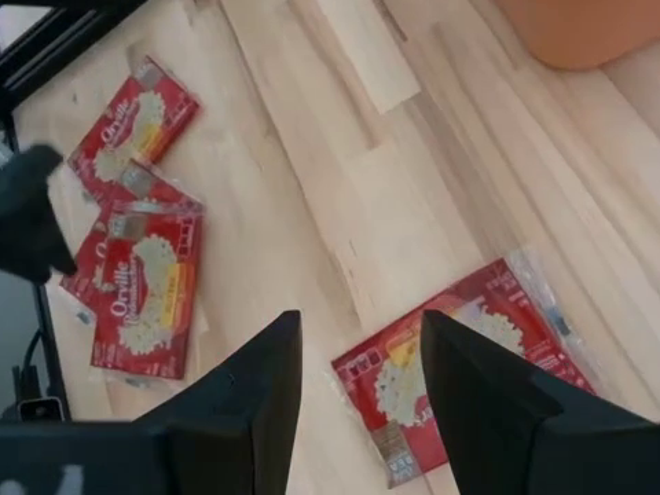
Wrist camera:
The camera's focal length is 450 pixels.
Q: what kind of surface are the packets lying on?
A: a light wooden surface
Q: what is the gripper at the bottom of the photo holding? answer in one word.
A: nothing
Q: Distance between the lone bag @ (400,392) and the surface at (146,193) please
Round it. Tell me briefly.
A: Roughly 33cm in a straight line.
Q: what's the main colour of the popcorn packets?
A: mostly red
